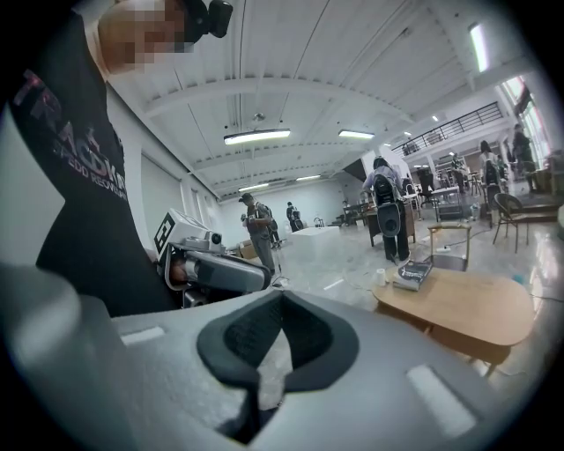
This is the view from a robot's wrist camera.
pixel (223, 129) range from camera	2.0 metres
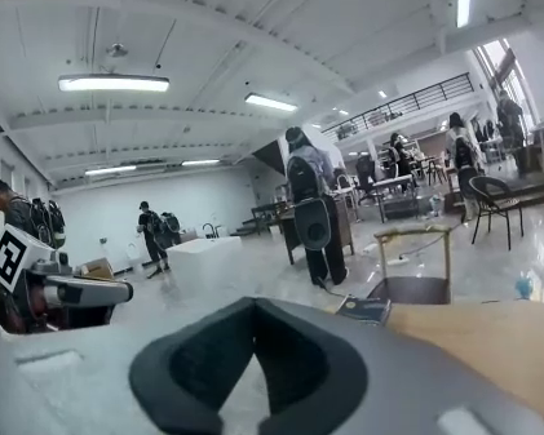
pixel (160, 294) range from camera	2.6 metres
